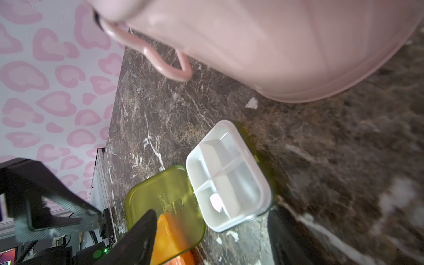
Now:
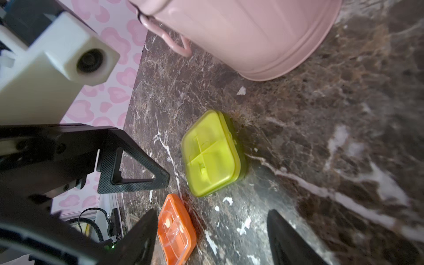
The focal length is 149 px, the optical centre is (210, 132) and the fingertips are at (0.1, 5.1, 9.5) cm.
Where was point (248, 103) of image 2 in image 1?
[261, 122]
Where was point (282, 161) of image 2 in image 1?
[308, 207]
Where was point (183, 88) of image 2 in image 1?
[176, 87]
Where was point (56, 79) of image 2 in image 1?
out of view
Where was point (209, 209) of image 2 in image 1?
[210, 239]
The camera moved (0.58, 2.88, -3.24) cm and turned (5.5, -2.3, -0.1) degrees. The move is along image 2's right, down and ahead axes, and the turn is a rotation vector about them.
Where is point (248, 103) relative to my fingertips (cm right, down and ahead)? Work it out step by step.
In image 1: (261, 122)
Lens distortion: small
Without the rotation = (261, 122) rotated by (-5.5, 2.3, 0.1) degrees = (268, 136)
Parallax in y = 136 - 103 = 33 px
Pixels from centre = 136 - 132 = 4 px
Depth = (focal length * move down - pixels from centre * move ahead) / parallax = (149 * 2.88 - 4 * (-3.24)) / 33 = (429.12 - (-12.96)) / 33 = 442.08 / 33 = 13.4 cm
Right of the camera: about 3.5 cm
Down from the camera: about -2.4 cm
Offset = (right, down, depth) - fingertips = (3.5, -2.4, 13.4) - (0.1, 5.1, 9.5) = (3.4, -7.5, 3.9) cm
Between the fingers? no
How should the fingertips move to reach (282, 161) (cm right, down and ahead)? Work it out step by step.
In image 1: (308, 207)
Lens distortion: small
Without the rotation = (308, 207) rotated by (-5.5, 2.3, 0.1) degrees = (323, 229)
Parallax in y = 229 - 161 = 68 px
Pixels from centre = 229 - 132 = 97 px
Depth = (focal length * move down - pixels from centre * move ahead) / parallax = (149 * 2.88 - 97 * (-3.24)) / 68 = (429.12 - (-314.28)) / 68 = 743.4 / 68 = 10.9 cm
Right of the camera = (x - centre x) * depth / focal length = (282 - 210) * 10.9 / 149 = 5.3 cm
Down from the camera = (y - centre y) * depth / focal length = (161 - 132) * 10.9 / 149 = 2.1 cm
Offset = (right, down, depth) - fingertips = (5.3, 2.1, 10.9) - (0.1, 5.1, 9.5) = (5.2, -3.0, 1.4) cm
Between the fingers? no
